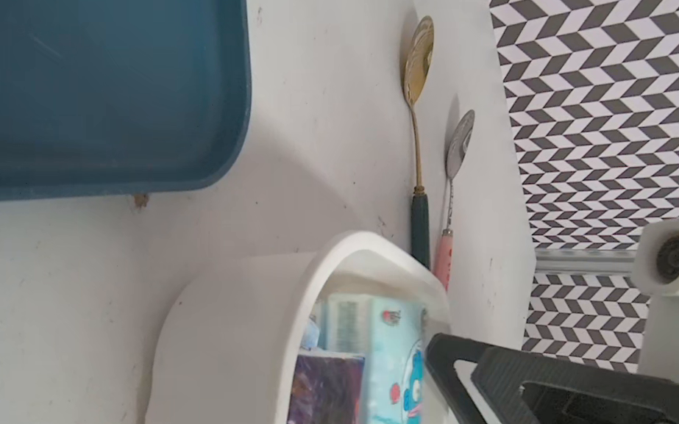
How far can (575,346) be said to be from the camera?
0.87 metres

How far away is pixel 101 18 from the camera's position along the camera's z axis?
0.496 feet

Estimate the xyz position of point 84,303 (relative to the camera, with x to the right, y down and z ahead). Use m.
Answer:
(-0.080, 0.027, 0.143)

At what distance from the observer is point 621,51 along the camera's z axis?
1.981 feet

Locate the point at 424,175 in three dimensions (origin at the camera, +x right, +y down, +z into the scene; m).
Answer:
(0.062, -0.021, 0.414)

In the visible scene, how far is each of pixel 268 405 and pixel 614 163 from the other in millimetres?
717

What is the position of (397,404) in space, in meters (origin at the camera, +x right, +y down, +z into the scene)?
(0.027, 0.085, 0.227)

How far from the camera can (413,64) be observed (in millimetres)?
363

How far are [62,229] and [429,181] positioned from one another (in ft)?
1.06

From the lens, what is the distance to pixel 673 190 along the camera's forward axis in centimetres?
76.3

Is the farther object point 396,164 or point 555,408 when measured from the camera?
point 396,164

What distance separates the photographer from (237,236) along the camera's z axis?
0.700 feet

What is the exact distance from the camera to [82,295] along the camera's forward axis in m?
0.14

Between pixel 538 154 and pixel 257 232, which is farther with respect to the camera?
pixel 538 154

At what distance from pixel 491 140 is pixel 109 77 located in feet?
1.64

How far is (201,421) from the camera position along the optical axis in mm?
143

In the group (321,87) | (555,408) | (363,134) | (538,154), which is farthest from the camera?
(538,154)

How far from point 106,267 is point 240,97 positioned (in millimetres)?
79

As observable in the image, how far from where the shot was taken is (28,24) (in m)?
0.13

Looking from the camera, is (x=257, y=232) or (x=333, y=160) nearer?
(x=257, y=232)

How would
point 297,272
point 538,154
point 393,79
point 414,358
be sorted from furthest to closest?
point 538,154, point 393,79, point 414,358, point 297,272

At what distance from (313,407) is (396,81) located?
0.810ft

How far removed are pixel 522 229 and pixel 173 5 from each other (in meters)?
0.71
